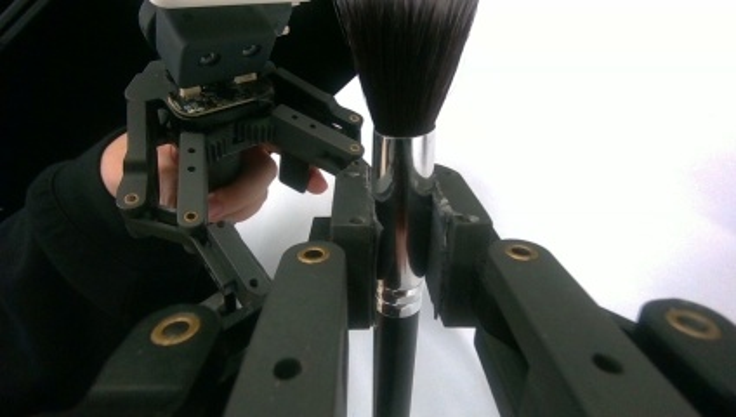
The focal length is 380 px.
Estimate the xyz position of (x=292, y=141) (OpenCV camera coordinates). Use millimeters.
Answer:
(-37, -33, 187)

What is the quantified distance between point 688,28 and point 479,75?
0.143 metres

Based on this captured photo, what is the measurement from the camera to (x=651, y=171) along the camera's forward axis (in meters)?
0.197

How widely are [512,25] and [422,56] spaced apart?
1.114ft

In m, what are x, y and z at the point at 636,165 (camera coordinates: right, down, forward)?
(0.146, -0.023, 0.203)

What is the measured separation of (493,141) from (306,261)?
0.240m

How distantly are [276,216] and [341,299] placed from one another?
34.6 centimetres

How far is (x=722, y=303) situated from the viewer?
0.149 metres

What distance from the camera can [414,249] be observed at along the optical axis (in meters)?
0.094

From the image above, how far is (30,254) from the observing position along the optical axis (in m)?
0.241

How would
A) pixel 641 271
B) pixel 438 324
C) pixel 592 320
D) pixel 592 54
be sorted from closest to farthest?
pixel 592 320 < pixel 641 271 < pixel 438 324 < pixel 592 54

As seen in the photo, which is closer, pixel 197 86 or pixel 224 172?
pixel 197 86

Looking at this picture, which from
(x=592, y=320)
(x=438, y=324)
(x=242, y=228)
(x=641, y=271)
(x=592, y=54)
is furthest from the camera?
(x=242, y=228)

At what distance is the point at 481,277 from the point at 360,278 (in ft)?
0.083

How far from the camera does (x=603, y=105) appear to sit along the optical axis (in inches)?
9.46

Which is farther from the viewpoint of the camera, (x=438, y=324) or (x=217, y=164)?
(x=438, y=324)

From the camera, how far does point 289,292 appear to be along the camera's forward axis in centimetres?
6.3

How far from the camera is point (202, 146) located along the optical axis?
163mm

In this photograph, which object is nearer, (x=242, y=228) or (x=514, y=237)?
(x=514, y=237)

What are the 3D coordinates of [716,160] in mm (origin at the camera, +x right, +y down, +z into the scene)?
(169, -23, 182)

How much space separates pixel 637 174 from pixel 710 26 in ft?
0.378

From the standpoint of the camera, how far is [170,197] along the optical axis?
0.568 feet

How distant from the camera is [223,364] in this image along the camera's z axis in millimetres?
61
